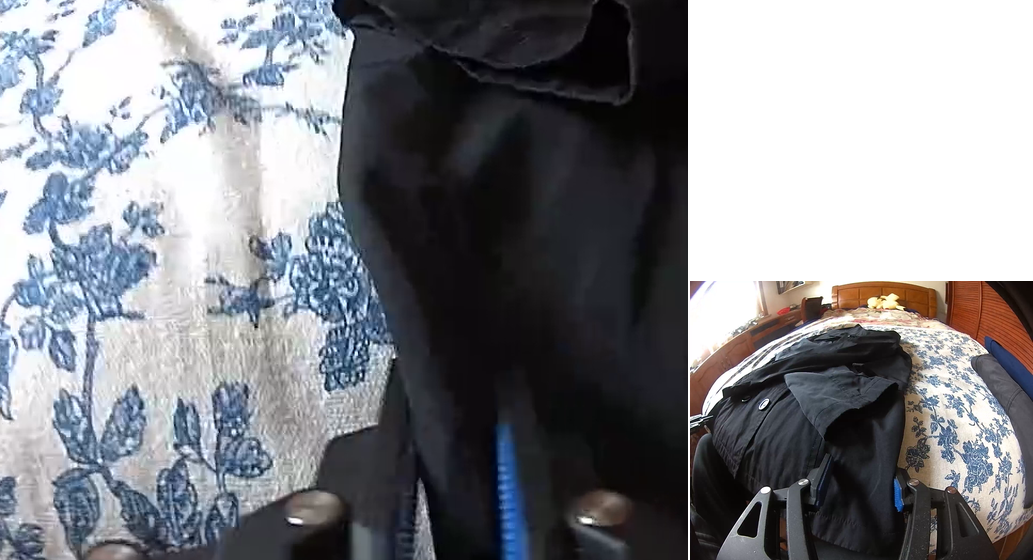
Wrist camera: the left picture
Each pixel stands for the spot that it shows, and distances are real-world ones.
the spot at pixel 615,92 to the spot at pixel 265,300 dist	10.0 centimeters.
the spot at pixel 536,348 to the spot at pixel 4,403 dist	11.2 centimeters.
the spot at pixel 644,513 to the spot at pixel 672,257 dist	8.7 centimeters.
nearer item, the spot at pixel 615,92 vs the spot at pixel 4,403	The spot at pixel 4,403.
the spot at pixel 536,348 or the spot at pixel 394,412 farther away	The spot at pixel 536,348.
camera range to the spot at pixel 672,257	14.2 centimeters.
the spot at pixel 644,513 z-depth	7.3 centimeters.
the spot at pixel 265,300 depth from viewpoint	13.9 centimeters.
